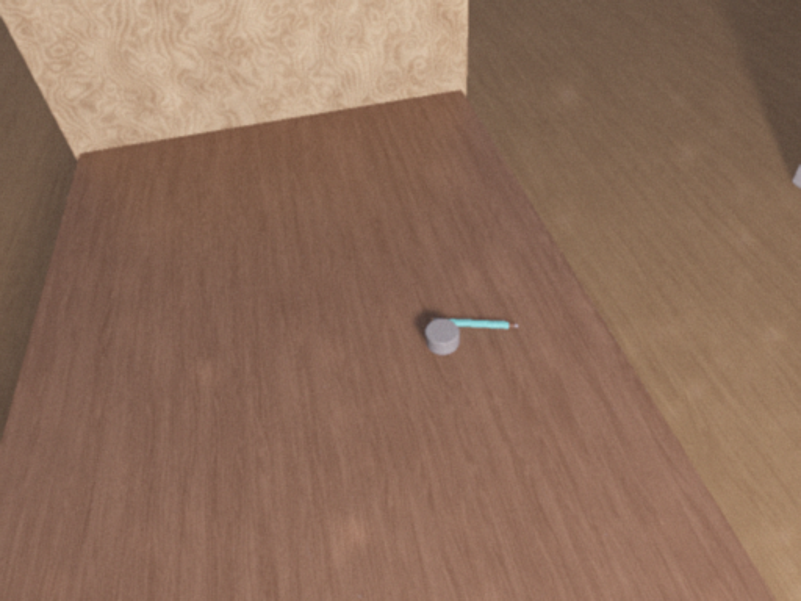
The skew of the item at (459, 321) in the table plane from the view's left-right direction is 7°.
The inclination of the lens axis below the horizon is 46°.
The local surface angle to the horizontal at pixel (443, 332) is 0°.
